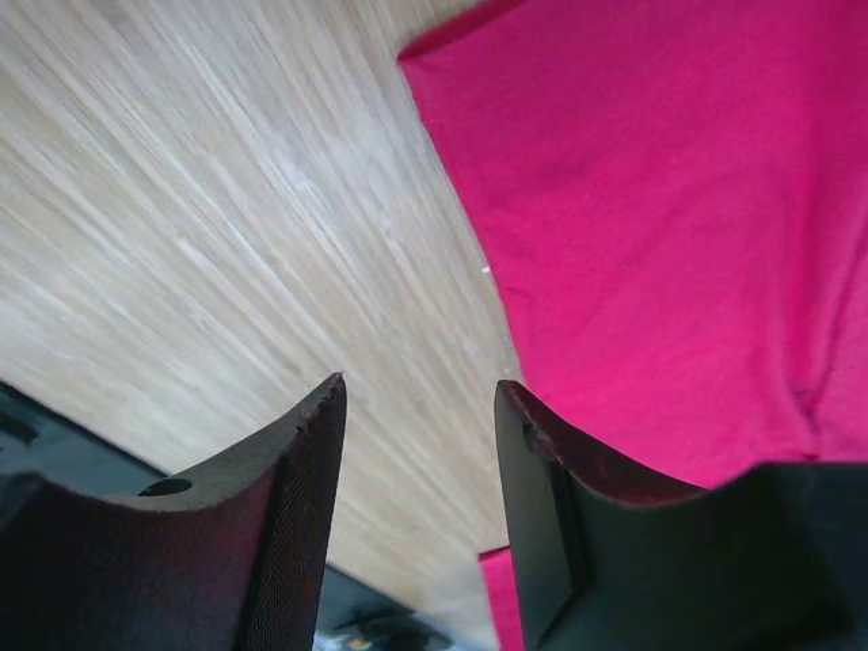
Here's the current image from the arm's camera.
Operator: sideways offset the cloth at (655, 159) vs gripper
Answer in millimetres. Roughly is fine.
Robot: 82 right
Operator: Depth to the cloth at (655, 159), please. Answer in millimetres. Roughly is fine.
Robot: 186
